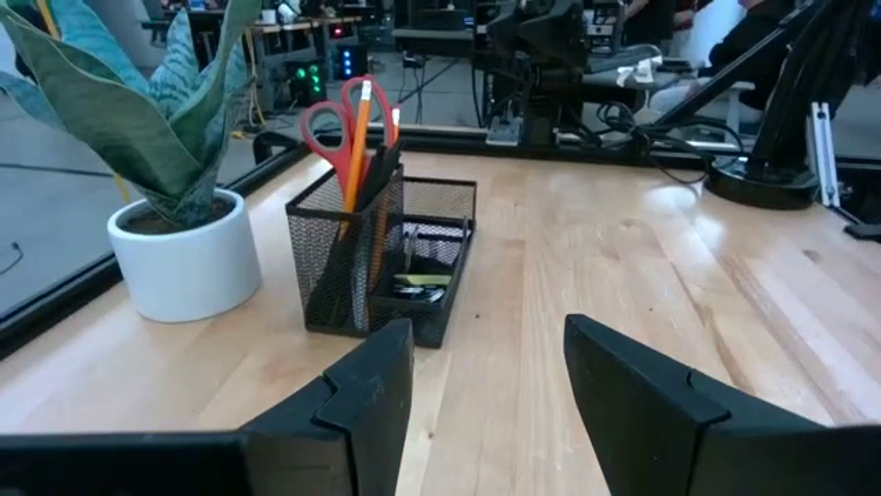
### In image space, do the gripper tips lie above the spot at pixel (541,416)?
Yes.

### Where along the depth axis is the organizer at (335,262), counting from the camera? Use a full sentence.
Along the camera's viewing axis, the organizer is 30.4 cm out.

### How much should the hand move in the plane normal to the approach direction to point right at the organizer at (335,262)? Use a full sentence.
To line the gripper up with the organizer at (335,262) in its own frame, it should move 8.5 cm to the left and 5.5 cm down.

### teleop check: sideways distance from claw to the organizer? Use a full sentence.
The arm's lateral step to align the jaws with the organizer is 8.5 cm to the left.

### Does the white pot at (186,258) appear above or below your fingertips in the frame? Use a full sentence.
The white pot at (186,258) appears above the fingertips in the frame.

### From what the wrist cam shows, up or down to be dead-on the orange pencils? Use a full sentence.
To line up on the orange pencils, the camera view shows the gripper should go up.

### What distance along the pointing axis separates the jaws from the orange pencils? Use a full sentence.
Along the gripper's pointing direction, the orange pencils lie ahead of the fingertips by 24.2 cm.

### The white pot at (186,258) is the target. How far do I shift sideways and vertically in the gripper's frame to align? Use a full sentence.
The alignment correction needed for the white pot at (186,258) in the gripper's own frame is 19.9 cm to the left and 5.9 cm down.

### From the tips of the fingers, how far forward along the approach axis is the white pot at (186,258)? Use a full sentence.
The along-axis distance from the fingertips to the white pot works out to 20.5 cm.

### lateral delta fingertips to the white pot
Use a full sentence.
To be in line with the white pot, the fingertips should slide 19.9 cm to the left.

